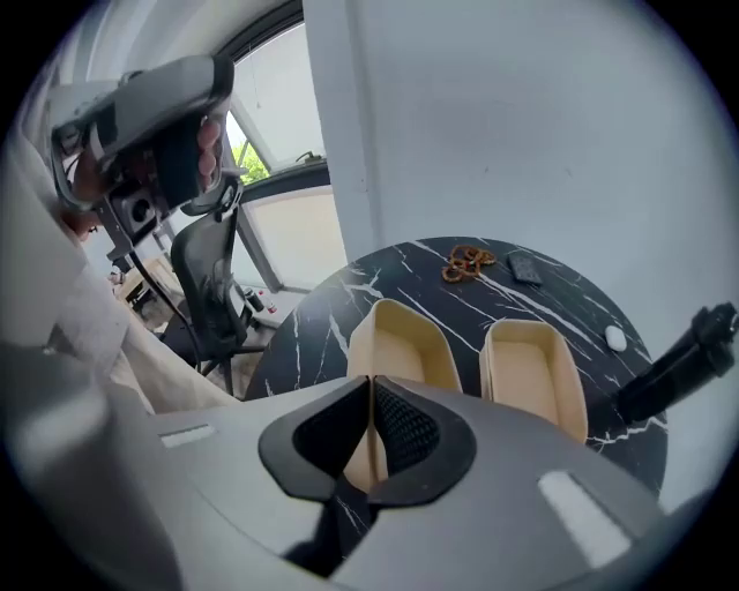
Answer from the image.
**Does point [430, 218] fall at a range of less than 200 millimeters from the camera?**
no

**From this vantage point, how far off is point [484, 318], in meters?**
Close to 0.27 meters.

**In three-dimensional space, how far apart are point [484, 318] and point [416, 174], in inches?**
My estimate is 15 inches.

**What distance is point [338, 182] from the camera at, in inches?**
Looks like 17 inches.

